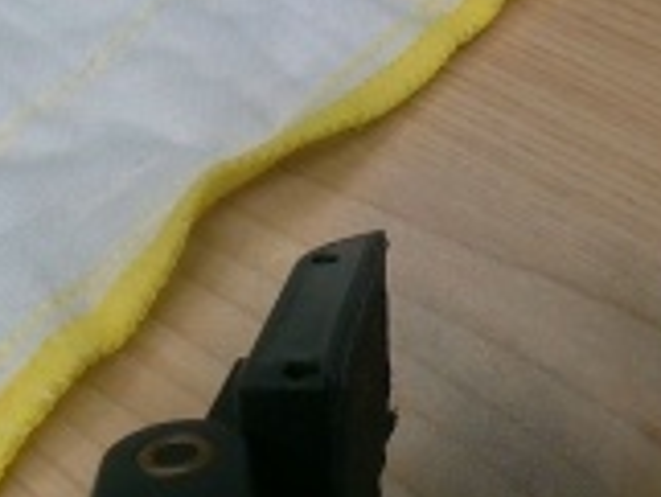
The distance from the camera to pixel (x=129, y=211) is 0.145 metres.
The distance from the camera to pixel (x=190, y=22) exceeds that to pixel (x=351, y=478) by 0.088 metres.
Behind pixel (x=178, y=429), at a greater camera distance, sits pixel (x=580, y=6), by 0.080 metres.
Measured point to point, pixel (x=178, y=429) and pixel (x=580, y=6) are 0.115 metres apart.
The distance from the camera to pixel (x=219, y=227) comes out to 0.142 metres.
The Euclidean distance from pixel (x=351, y=478) to pixel (x=379, y=195) measures 0.069 metres.
From the lens, pixel (x=379, y=195) is about 0.141 metres away.
